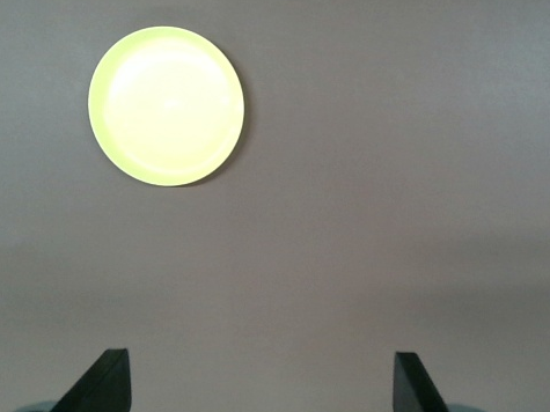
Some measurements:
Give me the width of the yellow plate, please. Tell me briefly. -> Close to 18.8 cm.
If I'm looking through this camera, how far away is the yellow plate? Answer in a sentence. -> It's 54.3 cm away.
